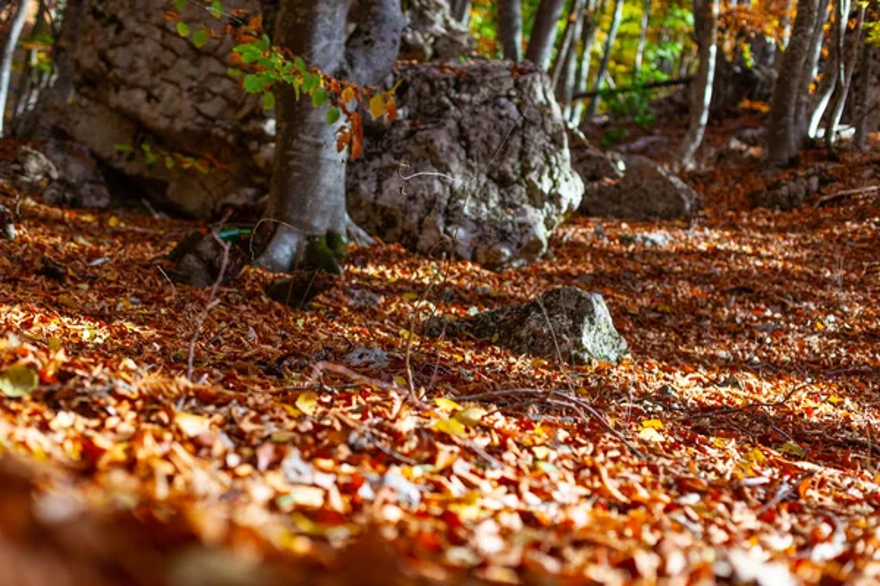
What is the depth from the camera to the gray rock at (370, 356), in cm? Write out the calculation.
Edge pixels: (344, 358), (390, 360)
True size parallel to the image plane ≈ 25.1 cm
Size in the image = √((390 − 344)² + (360 − 358)²) = 46 px
Focal length ≈ 680 px
Depth = focal length × true size ÷ size in the image = 680 × 25.1 ÷ 46 = 371.0 cm
